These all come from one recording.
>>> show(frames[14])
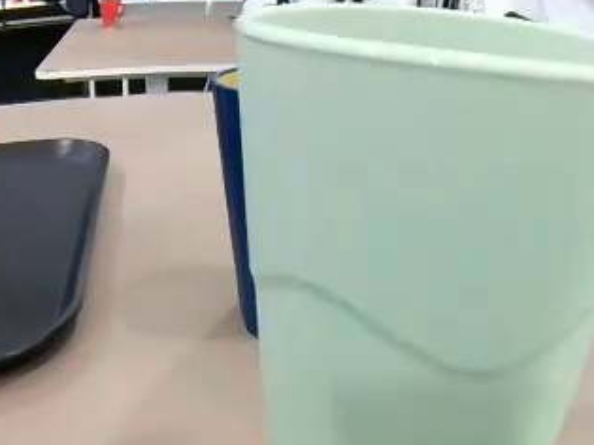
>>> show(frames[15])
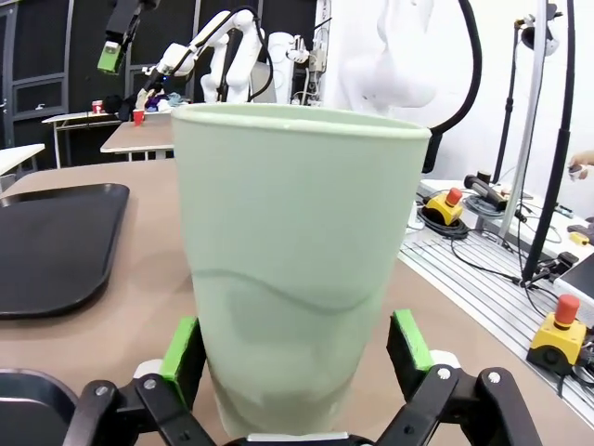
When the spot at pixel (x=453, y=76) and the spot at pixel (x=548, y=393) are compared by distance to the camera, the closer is the spot at pixel (x=548, y=393).
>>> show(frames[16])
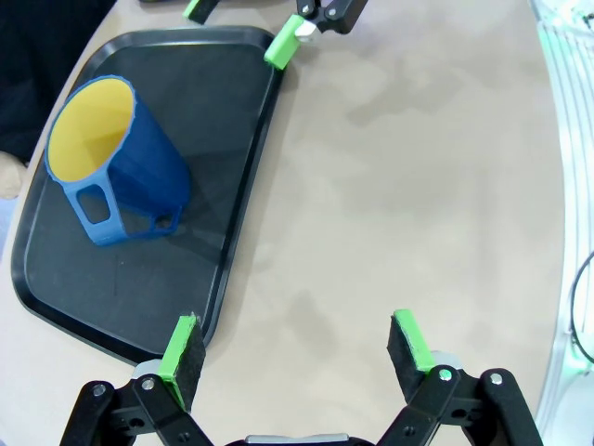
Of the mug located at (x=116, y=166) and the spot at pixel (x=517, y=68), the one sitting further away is the spot at pixel (x=517, y=68).
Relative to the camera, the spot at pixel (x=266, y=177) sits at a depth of 28.7 centimetres.
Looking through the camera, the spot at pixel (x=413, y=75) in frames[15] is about 56.4 centimetres away.
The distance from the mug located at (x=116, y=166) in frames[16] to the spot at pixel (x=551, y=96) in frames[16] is 42.1 centimetres.
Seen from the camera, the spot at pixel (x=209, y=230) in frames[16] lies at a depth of 27.9 centimetres.
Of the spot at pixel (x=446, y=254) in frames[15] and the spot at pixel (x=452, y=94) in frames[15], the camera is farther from the spot at pixel (x=452, y=94) in frames[15].
